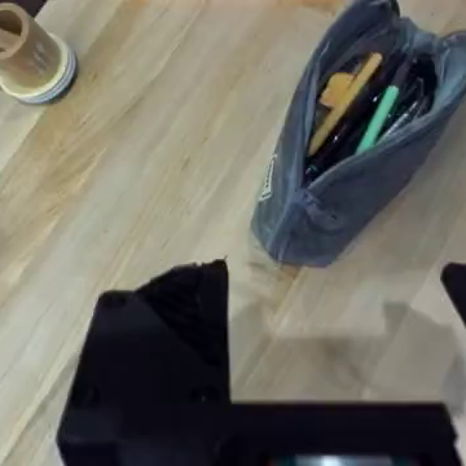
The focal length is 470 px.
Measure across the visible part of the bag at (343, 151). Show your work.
Actual span ≈ 23.3 cm
Opposite edges: (280, 261), (417, 26)
Span in the image = √((417 - 280)² + (261 - 26)²) = 272 px
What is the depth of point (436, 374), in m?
0.367
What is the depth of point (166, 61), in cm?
49.0
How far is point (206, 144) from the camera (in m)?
0.456
